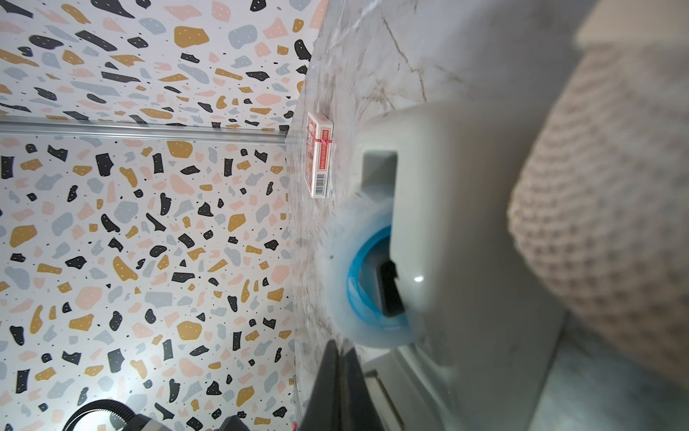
the tape roll near 367,283 depth from viewpoint: 7.0 centimeters
the red card pack near 318,157 depth from viewpoint: 28.7 centimeters
point 234,207 depth from viewpoint: 75.2 centimeters
point 256,171 depth from viewpoint: 77.3 centimeters
point 183,294 depth from viewpoint: 70.6 centimeters
point 535,389 depth from viewpoint: 7.5 centimeters
point 430,92 camera depth: 12.1 centimeters
